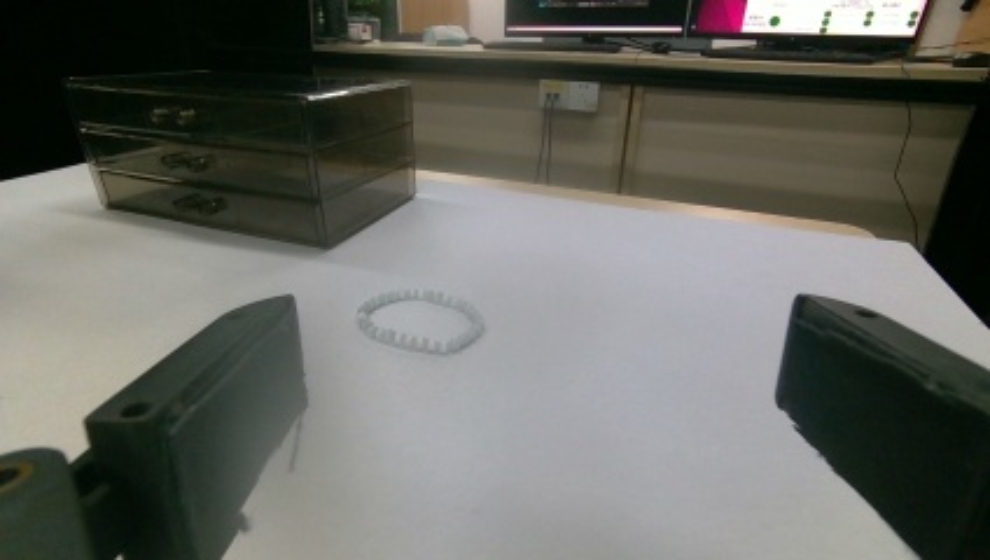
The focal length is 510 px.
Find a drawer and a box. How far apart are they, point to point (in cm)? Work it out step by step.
Drawer: pixel (283, 218), depth ≈ 36.2 cm
Box: pixel (269, 157), depth ≈ 34.3 cm
Offset across the image ≈ 3.9 cm
Depth offset = 36.2 - 34.3 = 1.9 cm
Straight-line distance = √(offset across the image² + depth offset²) = √(3.9² + 1.9²) = 4.3 cm
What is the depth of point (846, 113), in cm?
123.5
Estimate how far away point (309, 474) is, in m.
0.18
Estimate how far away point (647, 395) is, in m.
0.23
